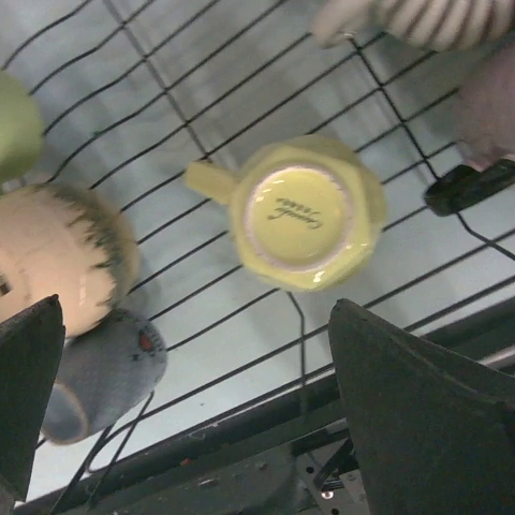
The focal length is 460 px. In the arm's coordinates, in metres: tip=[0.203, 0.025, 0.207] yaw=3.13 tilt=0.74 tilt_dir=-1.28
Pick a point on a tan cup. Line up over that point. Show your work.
Tan cup: at (49, 240)
Going straight down, the gripper lands at: (269, 230)
Gap right in the picture ≈ -0.108 m
Gap up in the picture ≈ 0.006 m (measured parallel to the ground, though from here the point appears below the landing spot)
Picture right, in the arm's axes = (cos(yaw), sin(yaw)) = (cos(3.13), sin(3.13)) = (-1.000, 0.012)
Picture up, in the arm's axes = (-sin(yaw), cos(yaw)) = (-0.012, -1.000)
Move = gap right × picture right + gap up × picture up = -0.108 × (-1.000, 0.012) + 0.006 × (-0.012, -1.000) = (0.108, -0.007) m
Goal = tip + move = (0.203, 0.025) + (0.108, -0.007) = (0.311, 0.018) m
Distance to move = √(0.108² + (-0.007)²) = 0.108 m
Lined up to begin with (within 0.02 m)? 0.108 ≥ 0.02, so no
